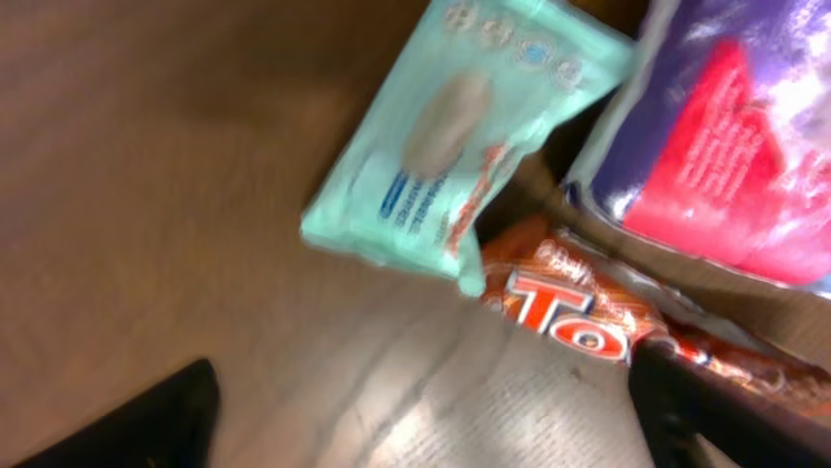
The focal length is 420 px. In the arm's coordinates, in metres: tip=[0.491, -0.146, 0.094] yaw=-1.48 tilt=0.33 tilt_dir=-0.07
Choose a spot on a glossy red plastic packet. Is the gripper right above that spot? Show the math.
Glossy red plastic packet: pixel (569, 293)
Where the gripper would land: (400, 284)
Offset right in the picture ≈ 0.068 m
Offset up in the picture ≈ 0.003 m
Picture right, in the arm's axes = (cos(yaw), sin(yaw)) = (cos(-1.48), sin(-1.48)) = (0.091, -0.996)
Picture up, in the arm's axes = (-sin(yaw), cos(yaw)) = (0.996, 0.091)
Move = offset right * picture right + offset up * picture up = 0.068 * (0.091, -0.996) + 0.003 * (0.996, 0.091) = (0.009, -0.067) m
Goal = tip + move = (0.491, -0.146) + (0.009, -0.067) = (0.500, -0.213) m
Length of the move = sqrt(0.009^2 + (-0.067)^2) = 0.068 m
Lined up (within 0.02 m)? 0.068 >= 0.02, so no
